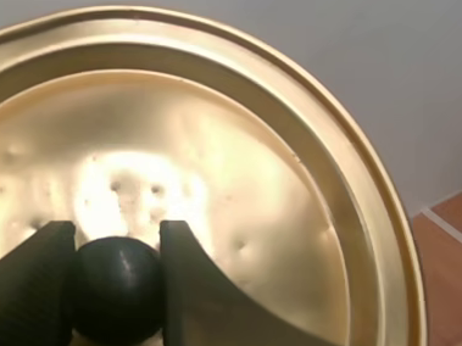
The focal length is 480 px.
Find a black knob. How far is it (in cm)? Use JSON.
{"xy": [115, 299], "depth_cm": 11.2}
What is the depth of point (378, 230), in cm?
13.7
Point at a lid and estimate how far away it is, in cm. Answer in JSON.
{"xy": [109, 120], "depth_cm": 14.9}
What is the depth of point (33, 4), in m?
0.269
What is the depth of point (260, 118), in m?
0.152
